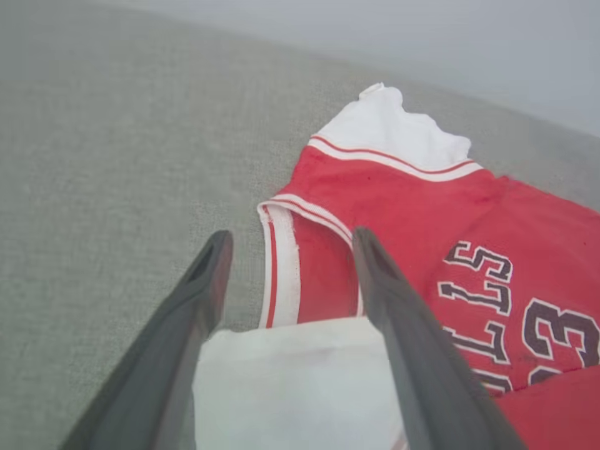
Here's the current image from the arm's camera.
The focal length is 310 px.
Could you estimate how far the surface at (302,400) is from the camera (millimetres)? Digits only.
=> 165
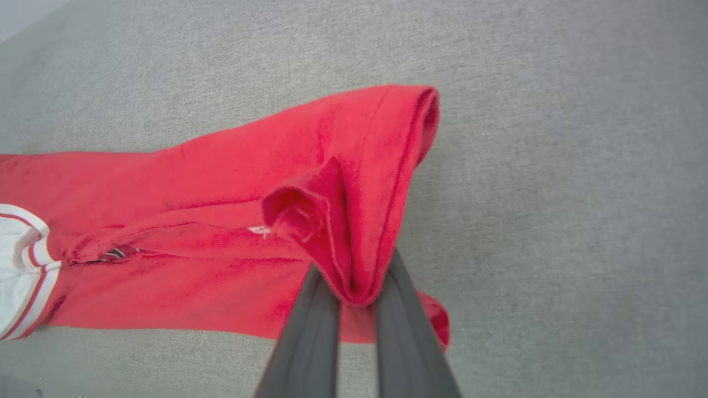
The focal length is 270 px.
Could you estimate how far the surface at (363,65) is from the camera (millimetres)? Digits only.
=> 188
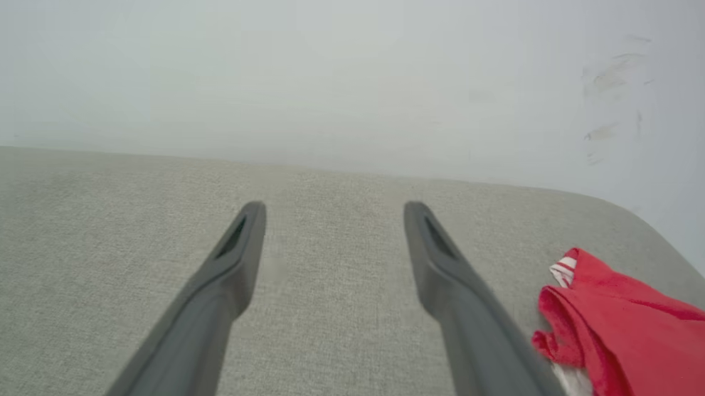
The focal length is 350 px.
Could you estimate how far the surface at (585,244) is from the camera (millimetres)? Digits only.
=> 355
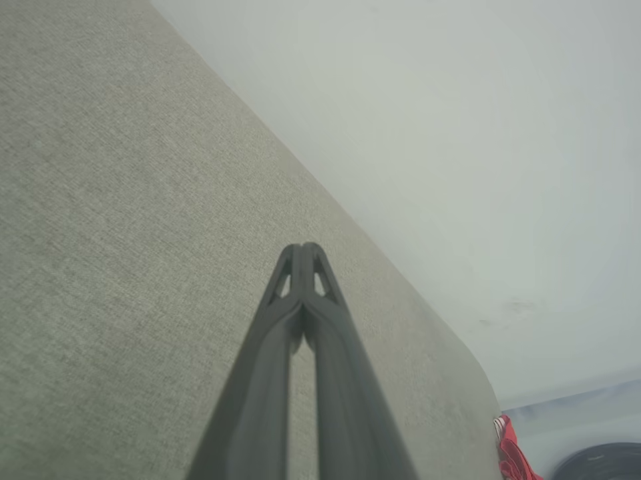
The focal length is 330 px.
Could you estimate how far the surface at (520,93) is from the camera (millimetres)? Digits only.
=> 537
